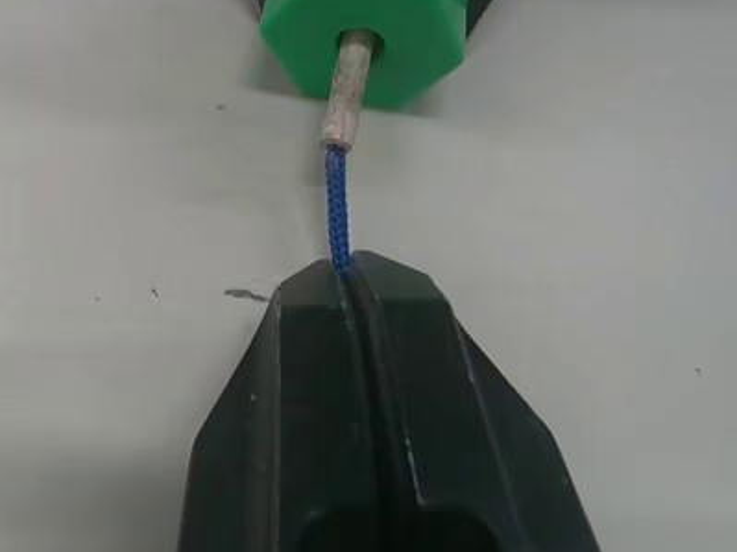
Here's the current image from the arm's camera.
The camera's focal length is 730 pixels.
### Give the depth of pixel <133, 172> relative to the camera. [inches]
4.3 inches

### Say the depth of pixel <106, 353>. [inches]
3.8 inches

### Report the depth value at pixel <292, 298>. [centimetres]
8.3 centimetres

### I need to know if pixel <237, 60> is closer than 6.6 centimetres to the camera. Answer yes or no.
no

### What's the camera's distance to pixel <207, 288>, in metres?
0.103 metres

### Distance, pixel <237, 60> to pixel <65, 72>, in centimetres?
2.9 centimetres

